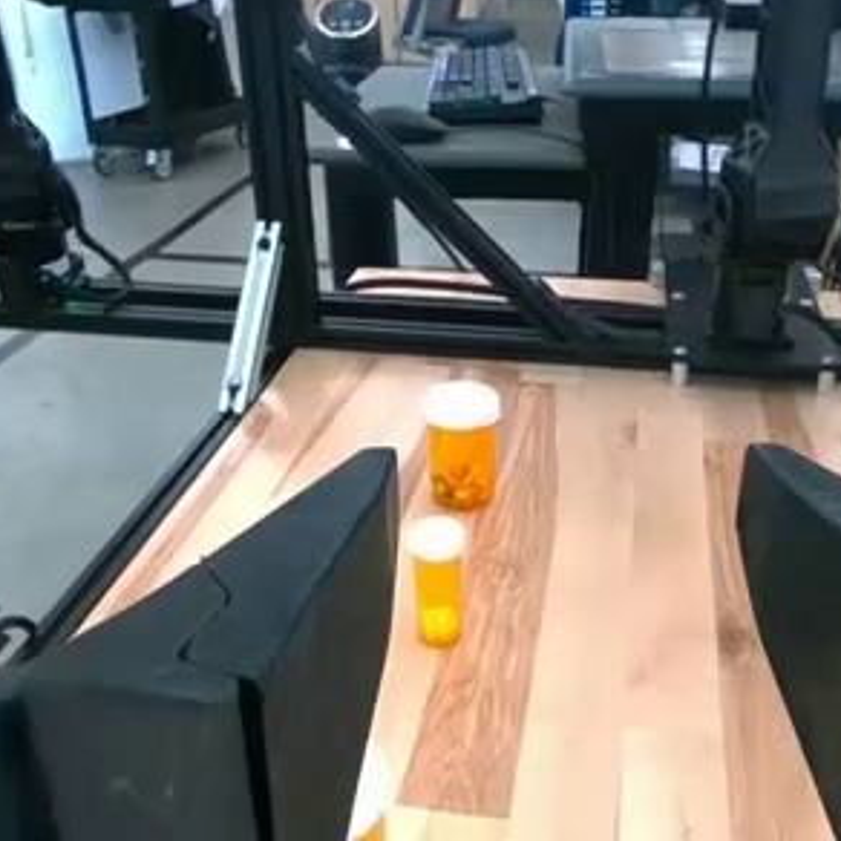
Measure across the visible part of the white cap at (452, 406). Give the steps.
Real size ≈ 4.4 cm
Edges: (424, 406), (499, 406)
Size in pixels = 499 - 424 = 75 px
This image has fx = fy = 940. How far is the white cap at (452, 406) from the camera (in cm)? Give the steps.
Depth = focal length · real size / size in pixels = 940 · 4.4 / 75 = 55.1 cm
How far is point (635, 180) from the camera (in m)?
1.09
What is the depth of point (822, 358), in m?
0.69
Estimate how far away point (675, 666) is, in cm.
44.4
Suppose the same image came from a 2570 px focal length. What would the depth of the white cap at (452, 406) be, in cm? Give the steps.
Depth = focal length · real size / size in pixels = 2570 · 4.4 / 75 = 150.8 cm
